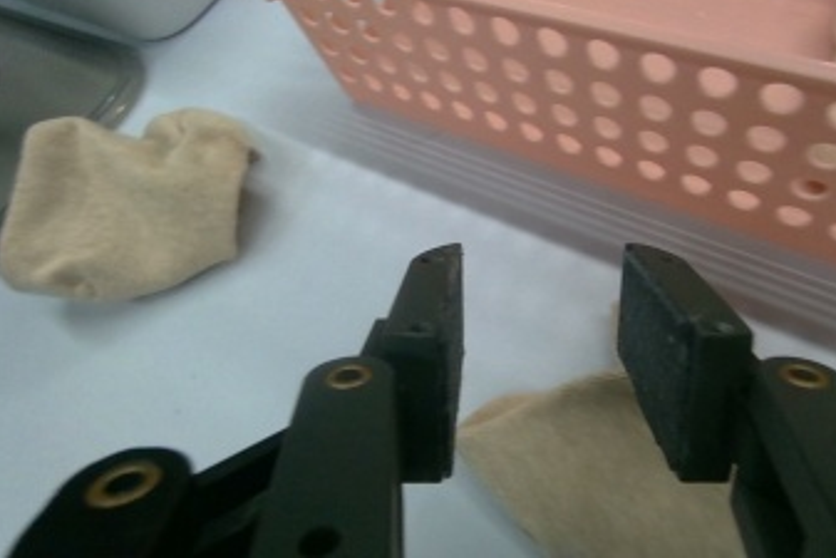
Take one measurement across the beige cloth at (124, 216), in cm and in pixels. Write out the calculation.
Actual size ≈ 6.3 cm
Edges: (124, 137), (124, 298)
Apparent size = 298 - 137 = 161 px
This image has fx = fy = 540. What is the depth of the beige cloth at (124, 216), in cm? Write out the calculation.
Distance = focal length * actual size / apparent size = 540 * 6.3 / 161 = 21.1 cm
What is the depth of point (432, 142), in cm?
23.3
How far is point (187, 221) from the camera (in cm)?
20.9
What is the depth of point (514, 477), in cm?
14.2
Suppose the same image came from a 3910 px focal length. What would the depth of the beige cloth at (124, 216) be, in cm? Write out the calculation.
Distance = focal length * actual size / apparent size = 3910 * 6.3 / 161 = 153.0 cm
